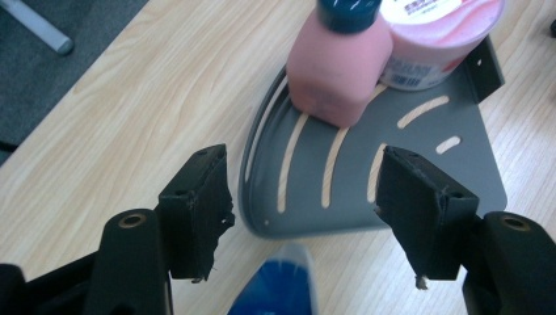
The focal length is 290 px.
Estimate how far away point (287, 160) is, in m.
0.270
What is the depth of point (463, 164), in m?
0.250
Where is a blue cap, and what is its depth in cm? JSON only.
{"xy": [346, 16], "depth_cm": 15.8}
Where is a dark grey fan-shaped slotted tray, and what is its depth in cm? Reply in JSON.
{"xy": [298, 219], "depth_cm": 25.4}
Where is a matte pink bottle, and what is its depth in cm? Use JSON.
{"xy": [340, 53], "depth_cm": 18.0}
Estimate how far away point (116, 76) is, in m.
0.319
